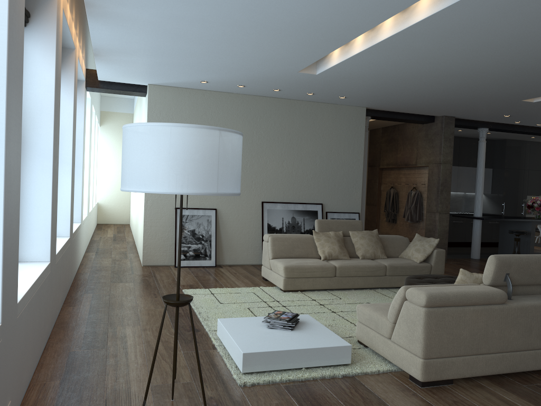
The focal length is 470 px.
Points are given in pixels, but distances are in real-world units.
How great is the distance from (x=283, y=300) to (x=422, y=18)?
11.4 feet

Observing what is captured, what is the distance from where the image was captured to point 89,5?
4289mm

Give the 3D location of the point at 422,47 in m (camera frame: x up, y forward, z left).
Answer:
(1.69, 5.08, -1.65)

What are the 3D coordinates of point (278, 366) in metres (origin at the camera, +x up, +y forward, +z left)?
(-1.23, 3.54, -0.06)

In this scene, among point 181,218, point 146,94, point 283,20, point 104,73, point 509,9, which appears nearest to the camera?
point 181,218

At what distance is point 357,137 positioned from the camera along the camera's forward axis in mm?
8889

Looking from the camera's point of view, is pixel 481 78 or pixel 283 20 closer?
pixel 283 20

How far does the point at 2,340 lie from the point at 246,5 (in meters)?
3.21

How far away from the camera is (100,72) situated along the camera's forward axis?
6996 mm

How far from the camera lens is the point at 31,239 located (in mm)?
4037

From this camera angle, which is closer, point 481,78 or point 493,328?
point 493,328

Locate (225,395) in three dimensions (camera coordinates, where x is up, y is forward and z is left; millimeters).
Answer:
(-1297, 3157, 301)

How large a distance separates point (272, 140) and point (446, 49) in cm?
378

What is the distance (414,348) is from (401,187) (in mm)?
7905

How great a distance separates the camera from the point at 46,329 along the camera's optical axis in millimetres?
3984

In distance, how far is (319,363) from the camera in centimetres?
365

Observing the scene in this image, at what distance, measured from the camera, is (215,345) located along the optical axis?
4.09 metres

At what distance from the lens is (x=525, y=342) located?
3.68m

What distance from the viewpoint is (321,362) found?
12.0 ft

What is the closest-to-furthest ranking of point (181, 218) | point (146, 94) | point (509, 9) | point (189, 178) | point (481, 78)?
point (189, 178), point (181, 218), point (509, 9), point (481, 78), point (146, 94)

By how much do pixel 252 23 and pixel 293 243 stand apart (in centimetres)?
331

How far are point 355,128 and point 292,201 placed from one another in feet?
6.16

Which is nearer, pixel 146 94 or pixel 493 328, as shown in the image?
pixel 493 328
